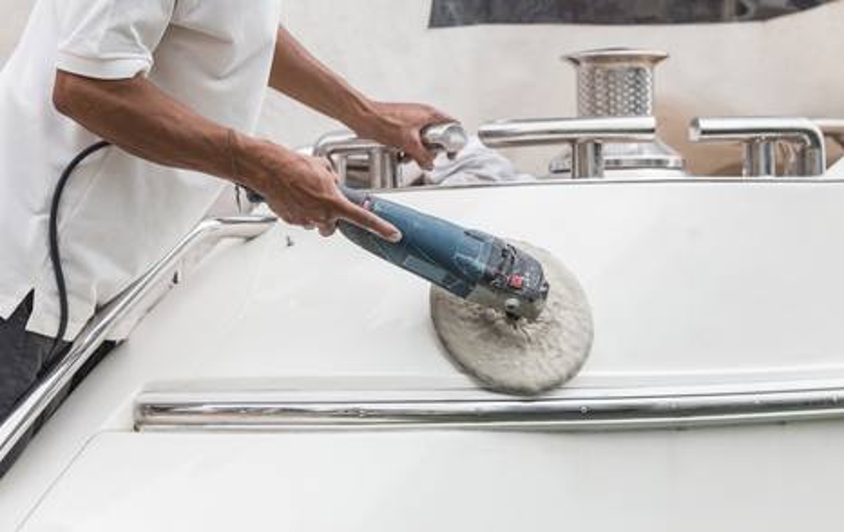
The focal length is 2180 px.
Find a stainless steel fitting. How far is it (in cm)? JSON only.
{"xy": [571, 136], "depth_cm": 331.1}
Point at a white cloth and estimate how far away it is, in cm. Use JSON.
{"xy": [468, 169], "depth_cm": 371.2}
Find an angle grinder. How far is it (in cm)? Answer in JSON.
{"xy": [455, 257], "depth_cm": 294.6}
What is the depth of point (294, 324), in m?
3.084
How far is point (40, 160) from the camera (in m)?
2.919
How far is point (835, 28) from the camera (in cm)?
414.8
